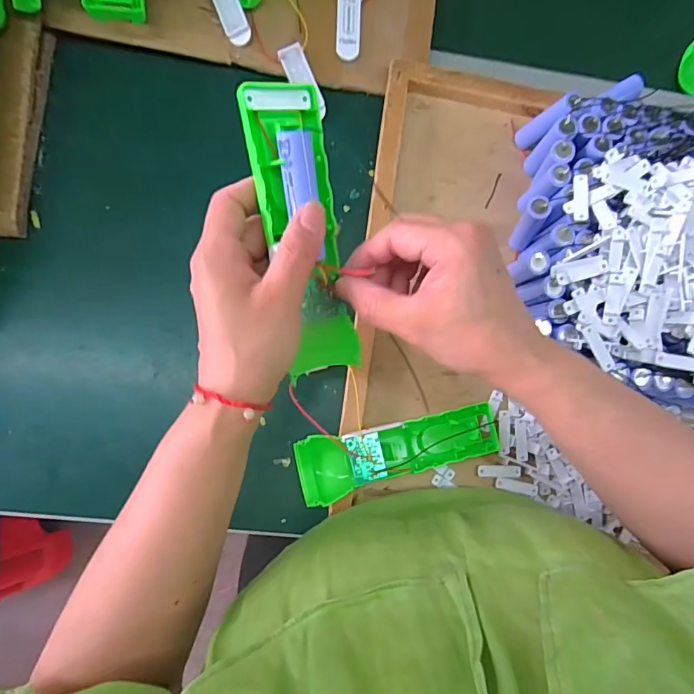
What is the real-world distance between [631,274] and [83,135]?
0.45 m

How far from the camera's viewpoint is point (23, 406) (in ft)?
1.27

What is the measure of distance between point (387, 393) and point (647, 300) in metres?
0.21

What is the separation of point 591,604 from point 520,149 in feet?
1.23

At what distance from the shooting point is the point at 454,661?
191mm

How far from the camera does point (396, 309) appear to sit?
0.24m

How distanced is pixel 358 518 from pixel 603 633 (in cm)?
17.0

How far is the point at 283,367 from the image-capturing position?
256mm

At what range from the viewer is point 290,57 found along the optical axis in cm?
41.9

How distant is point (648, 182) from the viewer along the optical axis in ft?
1.09

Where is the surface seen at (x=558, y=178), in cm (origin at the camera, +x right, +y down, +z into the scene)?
(16.6, -12.9, 34.7)

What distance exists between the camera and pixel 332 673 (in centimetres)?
18.5

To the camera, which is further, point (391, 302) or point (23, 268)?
point (23, 268)

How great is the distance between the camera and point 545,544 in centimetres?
24.0

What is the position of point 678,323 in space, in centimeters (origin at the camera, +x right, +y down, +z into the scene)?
(24.3, -1.6, 31.0)

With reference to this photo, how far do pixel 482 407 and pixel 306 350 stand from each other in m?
0.17

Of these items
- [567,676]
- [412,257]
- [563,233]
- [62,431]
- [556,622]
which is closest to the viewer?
[567,676]

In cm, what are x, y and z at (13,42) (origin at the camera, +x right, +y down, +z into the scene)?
(-25.6, -23.4, 39.9)

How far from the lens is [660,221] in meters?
0.32

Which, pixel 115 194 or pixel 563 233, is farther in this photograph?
pixel 115 194

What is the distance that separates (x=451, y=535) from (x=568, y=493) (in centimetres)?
16.4

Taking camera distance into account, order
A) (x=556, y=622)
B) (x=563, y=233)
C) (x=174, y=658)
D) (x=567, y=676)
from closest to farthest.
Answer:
(x=567, y=676) < (x=556, y=622) < (x=174, y=658) < (x=563, y=233)
